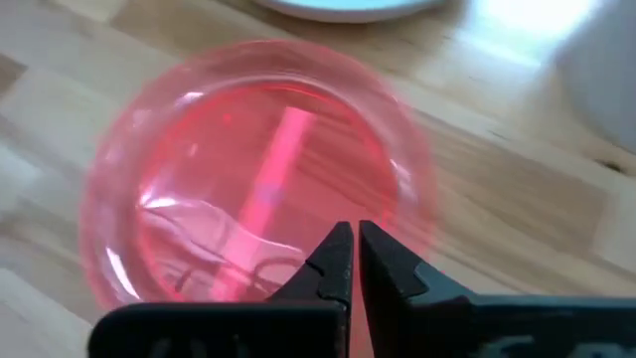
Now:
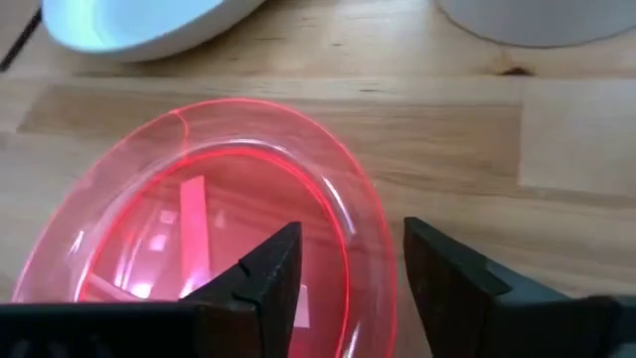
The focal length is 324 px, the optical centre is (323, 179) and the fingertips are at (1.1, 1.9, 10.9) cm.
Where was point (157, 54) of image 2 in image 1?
[301, 14]
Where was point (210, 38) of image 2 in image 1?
[364, 22]
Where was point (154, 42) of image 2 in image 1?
[311, 8]
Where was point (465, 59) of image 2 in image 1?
[574, 138]
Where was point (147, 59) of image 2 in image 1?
[291, 14]
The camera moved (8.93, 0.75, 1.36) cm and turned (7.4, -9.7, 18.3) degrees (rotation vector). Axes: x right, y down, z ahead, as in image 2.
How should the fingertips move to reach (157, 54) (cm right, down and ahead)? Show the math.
Match in image 1: (301, 14)
Lens distortion: small
Without the rotation = (301, 14) rotated by (-7.4, 9.7, -18.3) degrees = (314, 70)
Shift in x = 314 − 157 = 157 px
Pixels from centre = 314 − 323 = -9 px
Depth = (focal length × move right − pixels from centre × move ahead) / shift = (324 × 8.93 − (-9) × 1.36) / 157 = (2893.32 − (-12.24)) / 157 = 2905.56 / 157 = 18.5 cm
Right of the camera ≈ -9.6 cm
Down from the camera ≈ -7.3 cm
From the fingertips = (right, down, depth) − fingertips = (-9.6, -7.3, 18.5) − (1.1, 1.9, 10.9) = (-10.7, -9.2, 7.6) cm
Between the fingers? no
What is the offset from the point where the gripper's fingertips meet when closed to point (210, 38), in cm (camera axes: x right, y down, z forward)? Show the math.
Match in image 1: (364, 22)
Lens distortion: small
Without the rotation = (364, 22) rotated by (-7.4, 9.7, -18.3) degrees = (373, 54)
Shift in x = 373 − 210 = 163 px
Pixels from centre = 373 − 323 = 50 px
Depth = (focal length × move right − pixels from centre × move ahead) / shift = (324 × 8.93 − 50 × 1.36) / 163 = (2893.32 − 68) / 163 = 2825.32 / 163 = 17.3 cm
Right of the camera = (x − centre x) × depth / focal length = (210 − 323) × 17.3 / 324 = -6.0 cm
Down from the camera = (y − centre y) × depth / focal length = (38 − 179) × 17.3 / 324 = -7.5 cm
From the fingertips = (right, down, depth) − fingertips = (-6.0, -7.5, 17.3) − (1.1, 1.9, 10.9) = (-7.1, -9.4, 6.4) cm
Between the fingers? no
